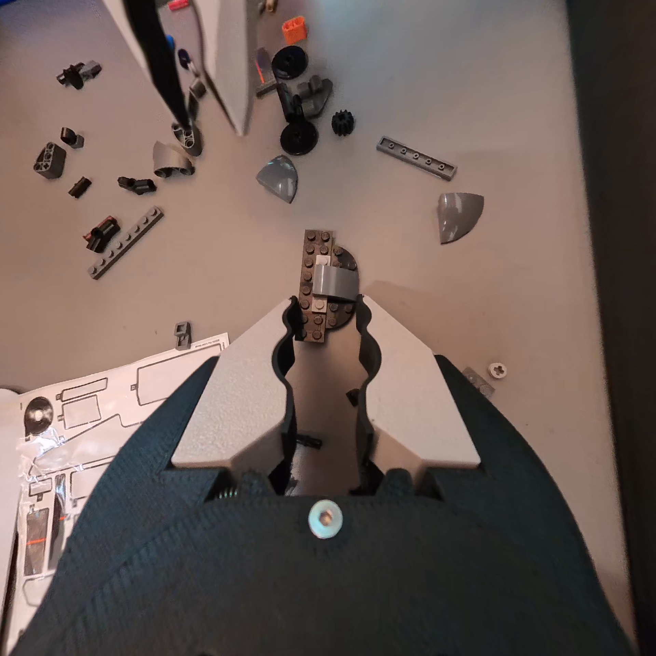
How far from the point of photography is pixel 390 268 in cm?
15.5

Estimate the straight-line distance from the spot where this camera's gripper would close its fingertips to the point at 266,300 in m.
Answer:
0.039

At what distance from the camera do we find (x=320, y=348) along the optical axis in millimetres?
156

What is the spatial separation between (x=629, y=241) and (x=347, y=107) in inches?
6.59

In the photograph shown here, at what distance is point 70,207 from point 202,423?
0.753 feet

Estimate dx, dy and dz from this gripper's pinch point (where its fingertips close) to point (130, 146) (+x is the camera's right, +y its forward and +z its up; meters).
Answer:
(-0.143, 0.046, 0.115)

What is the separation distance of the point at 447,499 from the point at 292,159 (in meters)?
0.192

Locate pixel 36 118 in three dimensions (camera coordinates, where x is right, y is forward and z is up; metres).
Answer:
(-0.230, 0.217, 0.165)

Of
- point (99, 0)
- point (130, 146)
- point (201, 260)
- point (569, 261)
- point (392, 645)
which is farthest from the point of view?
point (99, 0)

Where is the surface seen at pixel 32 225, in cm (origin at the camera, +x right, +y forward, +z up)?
(-21.8, 20.3, 7.5)

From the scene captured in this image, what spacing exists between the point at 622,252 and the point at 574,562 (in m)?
0.144

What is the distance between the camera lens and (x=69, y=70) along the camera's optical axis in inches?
8.13

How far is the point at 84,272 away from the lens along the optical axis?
189 mm

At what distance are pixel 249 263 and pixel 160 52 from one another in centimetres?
9.8

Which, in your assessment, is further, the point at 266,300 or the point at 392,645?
the point at 266,300

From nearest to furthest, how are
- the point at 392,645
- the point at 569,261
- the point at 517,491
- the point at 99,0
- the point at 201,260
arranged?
the point at 392,645 → the point at 517,491 → the point at 569,261 → the point at 201,260 → the point at 99,0

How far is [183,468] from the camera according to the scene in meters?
0.062

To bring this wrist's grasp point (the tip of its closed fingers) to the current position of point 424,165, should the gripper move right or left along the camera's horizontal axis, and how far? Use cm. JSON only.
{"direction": "right", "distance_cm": 5.5}

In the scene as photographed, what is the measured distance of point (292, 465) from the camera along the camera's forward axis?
149 mm

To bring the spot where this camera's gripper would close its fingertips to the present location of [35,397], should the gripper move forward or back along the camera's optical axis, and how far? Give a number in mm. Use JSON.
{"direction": "forward", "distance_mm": 26}

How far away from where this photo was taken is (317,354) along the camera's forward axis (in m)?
0.156

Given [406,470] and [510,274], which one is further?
[510,274]

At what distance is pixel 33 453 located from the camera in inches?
6.77

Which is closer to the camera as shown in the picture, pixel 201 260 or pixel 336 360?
pixel 336 360

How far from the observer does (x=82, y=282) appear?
18.8 centimetres

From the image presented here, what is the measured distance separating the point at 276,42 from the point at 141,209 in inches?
5.81

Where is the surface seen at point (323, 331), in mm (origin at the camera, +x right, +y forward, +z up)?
(-2, 149, -2)
